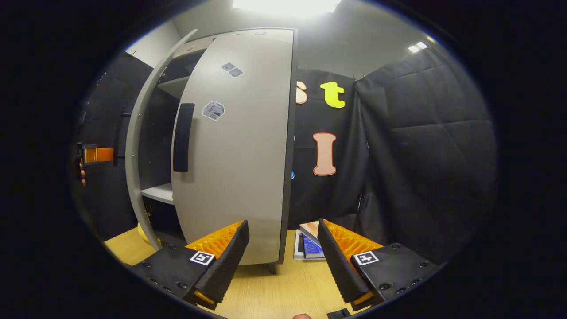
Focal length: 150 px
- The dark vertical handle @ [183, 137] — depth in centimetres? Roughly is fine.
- 20 centimetres
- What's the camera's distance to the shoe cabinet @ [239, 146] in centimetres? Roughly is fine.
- 26 centimetres
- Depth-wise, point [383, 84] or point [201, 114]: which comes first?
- Point [201, 114]
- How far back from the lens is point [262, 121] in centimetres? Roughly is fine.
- 27 centimetres
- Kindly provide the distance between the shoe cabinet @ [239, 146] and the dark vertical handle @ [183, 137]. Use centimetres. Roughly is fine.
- 11 centimetres
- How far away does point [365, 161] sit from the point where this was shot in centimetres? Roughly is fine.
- 84 centimetres
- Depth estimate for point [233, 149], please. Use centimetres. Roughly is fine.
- 25 centimetres
